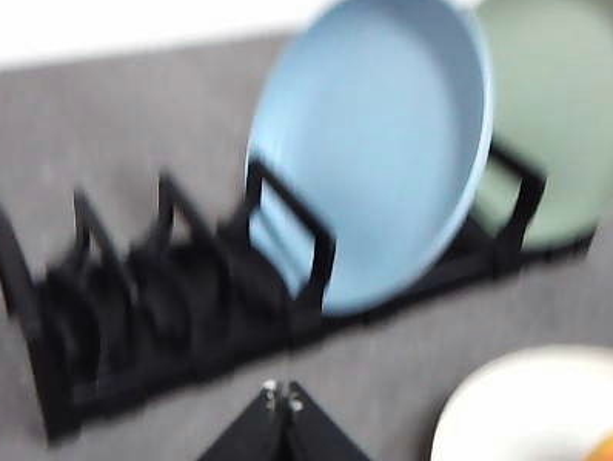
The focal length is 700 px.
Q1. What's the range from the camera to pixel [455, 202]?
A1. 38 cm, roughly.

Q2. What's the range from the camera to the plate near [518, 434]?
A2. 38 cm, roughly.

Q3. What's the range from the camera to pixel [46, 39]?
A3. 75 cm, roughly.

Q4. What's the range from the camera to pixel [336, 409]?
A4. 40 cm, roughly.

Q5. What's the range from the camera to pixel [73, 167]?
A5. 59 cm, roughly.

Q6. What's the range from the camera to pixel [507, 376]?
A6. 40 cm, roughly.

Q7. is pixel [582, 117] closer than 20 cm to the camera
Return a boolean.
A7. False

